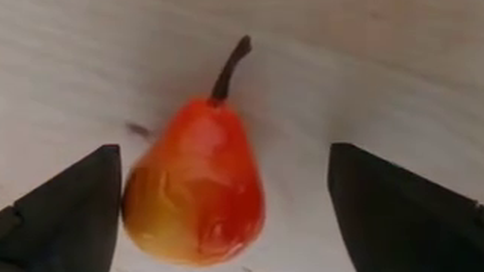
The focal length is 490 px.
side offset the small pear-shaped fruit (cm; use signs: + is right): -0.7
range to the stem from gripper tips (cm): 1.6
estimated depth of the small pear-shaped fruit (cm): 10.1
